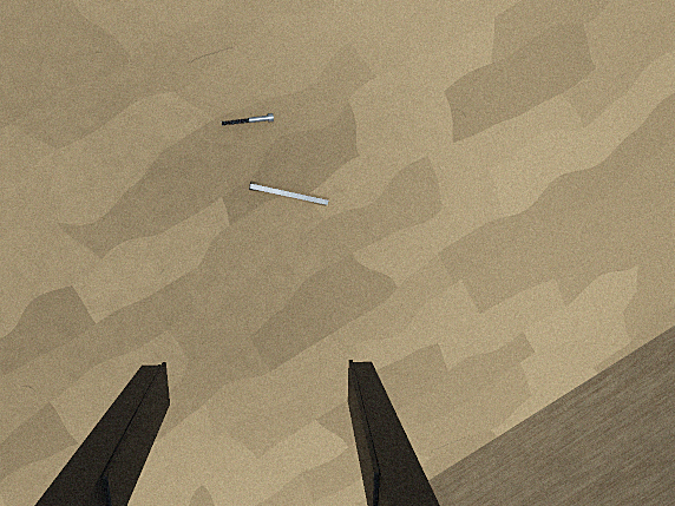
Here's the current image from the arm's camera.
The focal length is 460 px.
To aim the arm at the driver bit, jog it 0 in to the right and 1 in up.
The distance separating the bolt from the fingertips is 6 in.
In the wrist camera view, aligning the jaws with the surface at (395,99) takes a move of 3 in to the right and 3 in up.
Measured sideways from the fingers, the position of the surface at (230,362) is 1 in to the left.
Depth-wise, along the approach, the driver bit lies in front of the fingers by 6 in.
